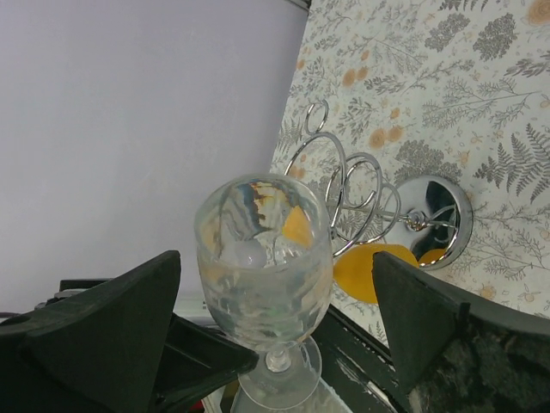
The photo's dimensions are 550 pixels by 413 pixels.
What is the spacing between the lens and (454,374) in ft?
0.261

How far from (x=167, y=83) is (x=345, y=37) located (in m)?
0.450

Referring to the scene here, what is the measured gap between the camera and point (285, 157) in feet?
2.971

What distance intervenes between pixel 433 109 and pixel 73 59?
757 mm

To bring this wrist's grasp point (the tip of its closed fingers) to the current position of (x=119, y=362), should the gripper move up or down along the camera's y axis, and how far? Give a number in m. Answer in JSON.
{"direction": "down", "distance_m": 0.023}

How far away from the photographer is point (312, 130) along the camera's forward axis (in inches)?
32.15

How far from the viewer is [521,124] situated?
0.428 m

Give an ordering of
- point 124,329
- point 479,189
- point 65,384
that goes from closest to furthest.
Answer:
point 65,384
point 124,329
point 479,189

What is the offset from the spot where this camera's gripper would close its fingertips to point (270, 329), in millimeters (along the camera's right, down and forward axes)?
(-3, 46, 32)

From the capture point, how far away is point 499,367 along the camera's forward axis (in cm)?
6.3

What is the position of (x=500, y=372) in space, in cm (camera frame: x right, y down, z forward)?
(4.2, 3.1, 6.3)

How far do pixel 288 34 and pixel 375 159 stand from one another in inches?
21.98

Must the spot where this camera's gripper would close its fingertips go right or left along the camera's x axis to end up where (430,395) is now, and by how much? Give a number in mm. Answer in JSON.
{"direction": "right", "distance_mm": 43}

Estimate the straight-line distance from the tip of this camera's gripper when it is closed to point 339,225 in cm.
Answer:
55.6

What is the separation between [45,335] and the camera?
0.206ft

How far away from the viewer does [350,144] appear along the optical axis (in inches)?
27.49

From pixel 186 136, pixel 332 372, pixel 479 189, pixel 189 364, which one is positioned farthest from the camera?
pixel 186 136

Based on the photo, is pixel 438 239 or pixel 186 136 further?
pixel 186 136

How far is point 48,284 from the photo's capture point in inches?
32.83

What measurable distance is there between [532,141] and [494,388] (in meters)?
0.461

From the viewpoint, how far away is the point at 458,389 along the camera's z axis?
0.078 m

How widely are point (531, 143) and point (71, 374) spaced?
0.514m

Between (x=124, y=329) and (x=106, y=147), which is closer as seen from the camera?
(x=124, y=329)

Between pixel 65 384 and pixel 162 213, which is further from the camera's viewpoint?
pixel 162 213

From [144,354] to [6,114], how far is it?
84.3 centimetres

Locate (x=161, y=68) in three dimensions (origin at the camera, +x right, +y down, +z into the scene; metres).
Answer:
(-0.292, -0.354, 0.833)

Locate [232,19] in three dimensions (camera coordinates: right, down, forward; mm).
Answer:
(-121, -506, 885)
